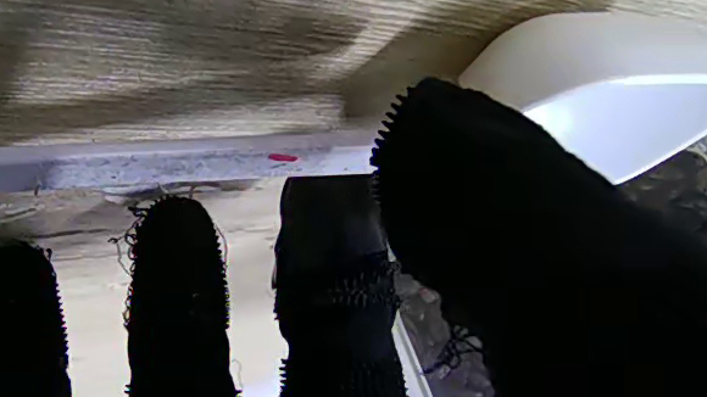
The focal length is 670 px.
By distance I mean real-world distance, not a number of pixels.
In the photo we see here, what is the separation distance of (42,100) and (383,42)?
5.4 cm

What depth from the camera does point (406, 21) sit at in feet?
0.357

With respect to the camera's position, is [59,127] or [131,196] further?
[131,196]

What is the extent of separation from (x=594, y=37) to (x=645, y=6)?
0.022 meters

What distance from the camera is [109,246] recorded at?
0.495 ft

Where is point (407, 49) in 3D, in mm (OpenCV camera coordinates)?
(8, -25, 117)

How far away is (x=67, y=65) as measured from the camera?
3.29 inches

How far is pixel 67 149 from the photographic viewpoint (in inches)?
4.00

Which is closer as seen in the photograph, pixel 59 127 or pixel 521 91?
pixel 59 127

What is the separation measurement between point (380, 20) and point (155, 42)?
3.5 centimetres

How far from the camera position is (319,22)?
0.099 m

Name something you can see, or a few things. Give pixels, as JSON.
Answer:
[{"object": "bowl", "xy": [616, 84]}]

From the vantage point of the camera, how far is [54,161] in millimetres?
100

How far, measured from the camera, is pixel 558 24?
0.121m

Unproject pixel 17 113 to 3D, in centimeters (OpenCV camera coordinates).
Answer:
(-4.8, -1.3, 8.9)

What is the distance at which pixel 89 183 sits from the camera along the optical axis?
110 mm

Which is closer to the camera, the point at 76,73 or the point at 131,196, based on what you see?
the point at 76,73

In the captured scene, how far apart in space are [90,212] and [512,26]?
0.281ft
